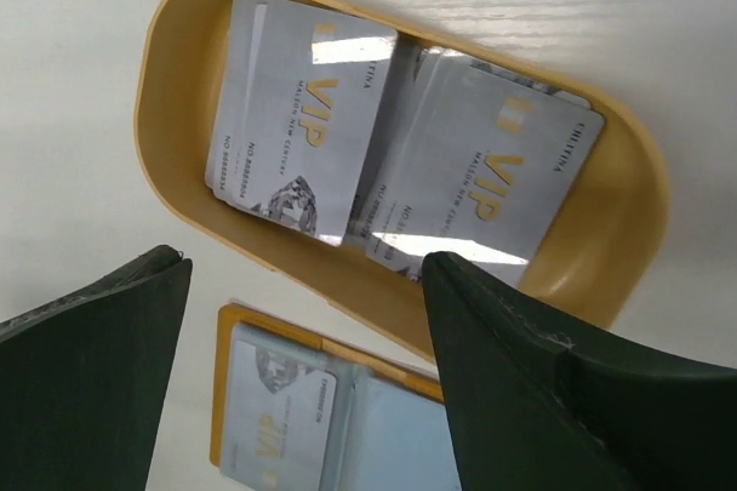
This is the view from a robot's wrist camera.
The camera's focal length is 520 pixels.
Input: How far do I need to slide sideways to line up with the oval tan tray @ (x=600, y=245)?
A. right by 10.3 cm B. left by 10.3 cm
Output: A. right by 10.3 cm
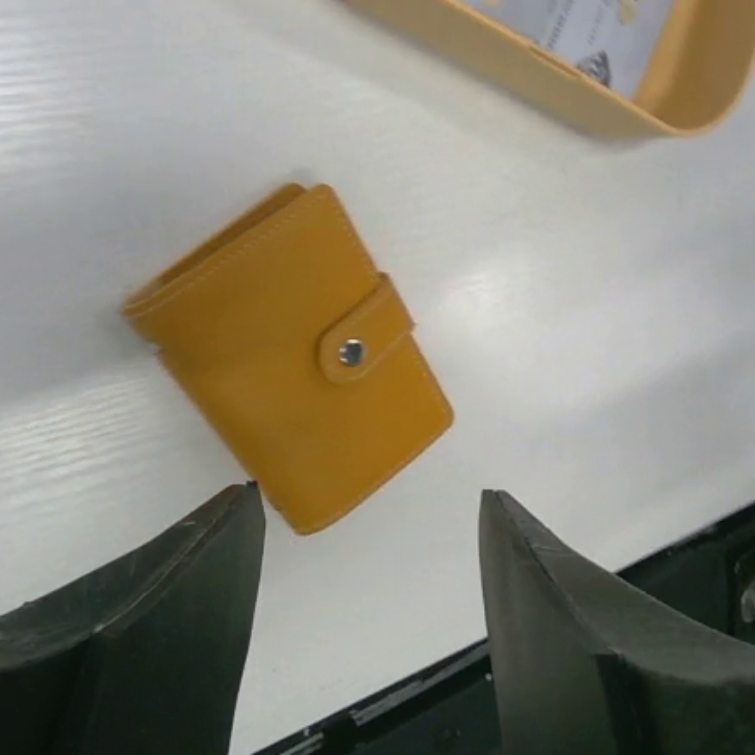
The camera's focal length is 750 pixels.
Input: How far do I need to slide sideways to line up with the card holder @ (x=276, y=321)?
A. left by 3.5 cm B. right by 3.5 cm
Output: A. left by 3.5 cm
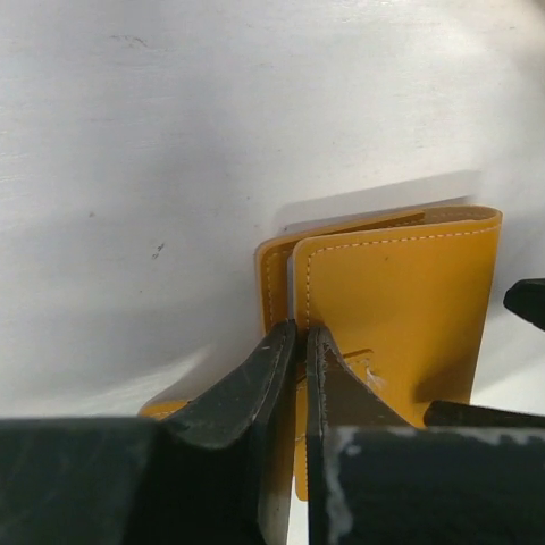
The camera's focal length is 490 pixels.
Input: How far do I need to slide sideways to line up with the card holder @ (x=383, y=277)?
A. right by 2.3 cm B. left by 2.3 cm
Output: A. right by 2.3 cm
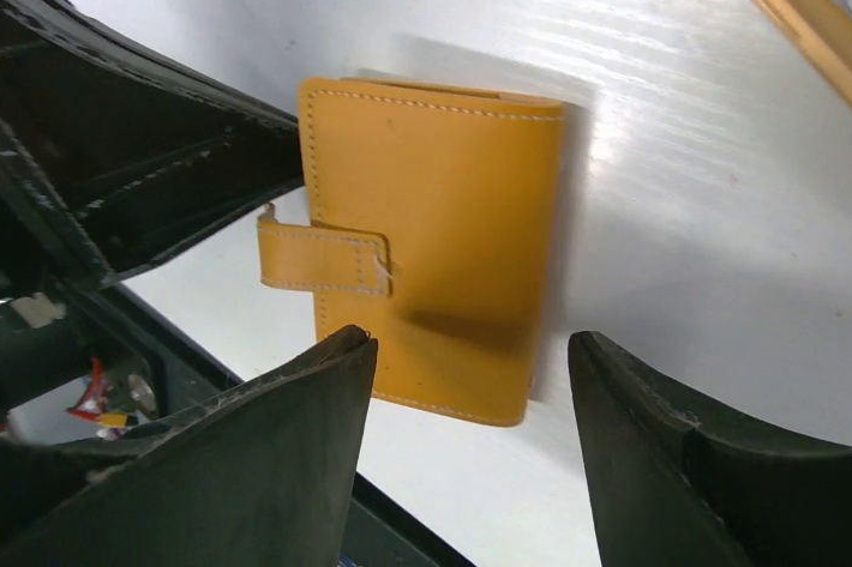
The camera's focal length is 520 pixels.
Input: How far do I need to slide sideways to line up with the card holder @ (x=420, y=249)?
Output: left by 1.4 cm
